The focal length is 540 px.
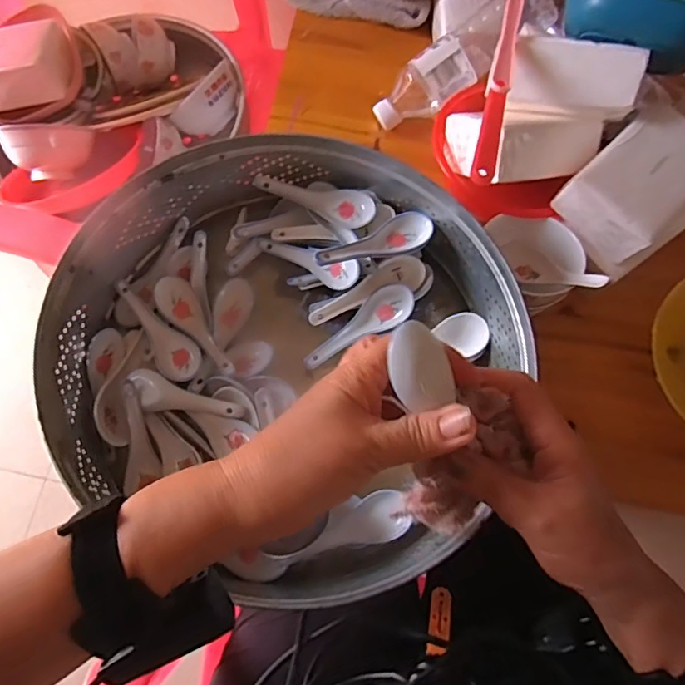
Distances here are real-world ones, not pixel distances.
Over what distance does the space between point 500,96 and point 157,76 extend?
20.88 inches

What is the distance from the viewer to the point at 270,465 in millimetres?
258

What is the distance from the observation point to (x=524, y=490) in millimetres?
300

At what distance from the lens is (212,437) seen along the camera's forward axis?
493 millimetres

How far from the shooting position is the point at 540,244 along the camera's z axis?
21.42 inches

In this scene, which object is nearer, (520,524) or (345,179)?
(520,524)

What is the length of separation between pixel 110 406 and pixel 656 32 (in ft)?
1.944

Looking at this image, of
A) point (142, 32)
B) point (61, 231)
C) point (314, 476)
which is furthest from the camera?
point (142, 32)

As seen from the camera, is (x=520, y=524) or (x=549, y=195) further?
(x=549, y=195)

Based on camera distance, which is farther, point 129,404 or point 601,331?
point 601,331

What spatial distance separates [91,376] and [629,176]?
0.528 meters

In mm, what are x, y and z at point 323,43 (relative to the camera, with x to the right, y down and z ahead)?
(-25, -379, 660)

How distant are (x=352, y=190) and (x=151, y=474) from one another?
1.100 ft

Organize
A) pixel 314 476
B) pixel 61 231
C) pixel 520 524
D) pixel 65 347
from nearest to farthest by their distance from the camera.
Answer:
pixel 314 476, pixel 520 524, pixel 65 347, pixel 61 231

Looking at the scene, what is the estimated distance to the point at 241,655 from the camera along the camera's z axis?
0.529 meters

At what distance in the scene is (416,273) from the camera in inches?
21.05

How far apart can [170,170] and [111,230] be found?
7.8 centimetres

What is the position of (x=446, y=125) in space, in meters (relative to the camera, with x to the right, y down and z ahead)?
(0.107, -0.228, 0.554)

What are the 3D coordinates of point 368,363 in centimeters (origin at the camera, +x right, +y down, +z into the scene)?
(1.3, 1.0, 28.7)

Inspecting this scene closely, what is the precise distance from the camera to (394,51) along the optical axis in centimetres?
65.9

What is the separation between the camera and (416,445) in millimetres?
268

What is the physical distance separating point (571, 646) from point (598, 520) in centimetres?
12.4

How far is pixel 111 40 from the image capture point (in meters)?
0.740
